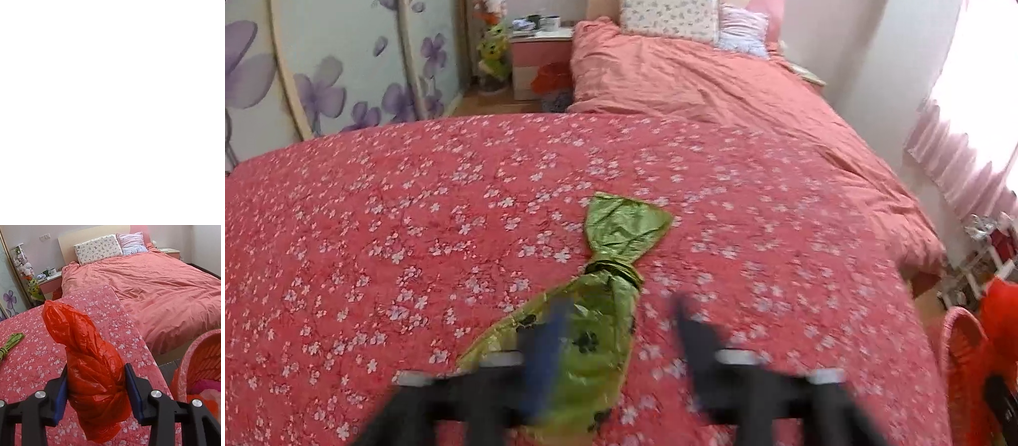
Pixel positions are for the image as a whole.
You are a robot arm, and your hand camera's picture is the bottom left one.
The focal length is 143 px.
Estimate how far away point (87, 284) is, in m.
1.28
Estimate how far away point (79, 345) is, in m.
0.10
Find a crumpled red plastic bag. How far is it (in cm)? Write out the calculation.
Pixel: (90, 367)
Endpoints: (67, 374), (121, 357)
Size in pixels = √((121 − 67)² + (374 − 357)²) = 57 px
True size ≈ 4.4 cm
Distance = focal length × true size ÷ size in pixels = 143 × 4.4 ÷ 57 = 11.0 cm
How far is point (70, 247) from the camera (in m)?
1.91
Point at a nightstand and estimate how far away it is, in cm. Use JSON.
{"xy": [50, 283], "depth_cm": 195.6}
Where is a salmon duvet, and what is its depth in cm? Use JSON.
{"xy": [169, 290], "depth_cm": 87.3}
